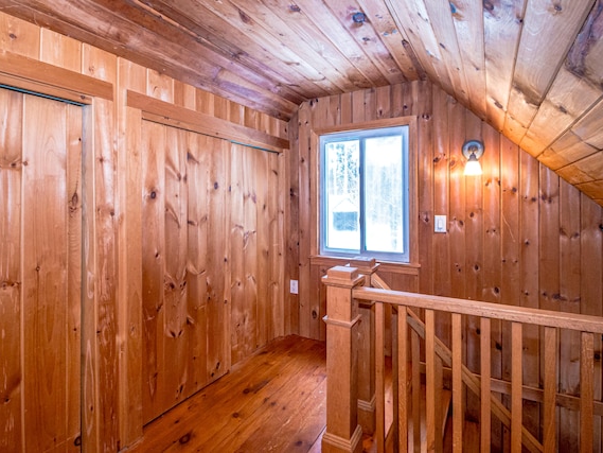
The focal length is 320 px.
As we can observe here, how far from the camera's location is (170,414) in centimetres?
204

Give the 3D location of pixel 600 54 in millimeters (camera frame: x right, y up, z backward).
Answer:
(689, 396, -750)

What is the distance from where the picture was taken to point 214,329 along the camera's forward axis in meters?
2.42

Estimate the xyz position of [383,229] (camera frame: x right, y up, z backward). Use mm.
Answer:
(716, -28, -2842)

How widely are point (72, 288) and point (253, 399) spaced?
133 cm

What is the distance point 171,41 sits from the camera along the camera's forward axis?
5.86 feet

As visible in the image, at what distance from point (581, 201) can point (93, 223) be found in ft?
9.57

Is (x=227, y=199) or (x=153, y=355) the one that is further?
(x=227, y=199)

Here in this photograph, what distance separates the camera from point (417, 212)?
2.63 metres

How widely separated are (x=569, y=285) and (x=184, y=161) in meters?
2.70

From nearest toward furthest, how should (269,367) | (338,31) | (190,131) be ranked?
(338,31)
(190,131)
(269,367)

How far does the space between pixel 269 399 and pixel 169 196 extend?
1.51m

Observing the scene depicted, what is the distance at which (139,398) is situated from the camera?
6.08 ft

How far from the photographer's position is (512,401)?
1.27 metres

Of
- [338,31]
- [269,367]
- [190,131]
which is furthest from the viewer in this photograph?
[269,367]

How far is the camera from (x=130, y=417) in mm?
1793

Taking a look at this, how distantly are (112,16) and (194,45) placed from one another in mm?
448

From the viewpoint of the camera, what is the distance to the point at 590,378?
3.66 ft

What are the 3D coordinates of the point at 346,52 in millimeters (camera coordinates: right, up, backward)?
(288, 1126, -2094)

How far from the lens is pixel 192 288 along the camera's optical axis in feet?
7.31

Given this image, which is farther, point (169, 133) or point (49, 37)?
point (169, 133)

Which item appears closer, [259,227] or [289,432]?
[289,432]

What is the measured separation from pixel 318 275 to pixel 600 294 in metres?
2.02
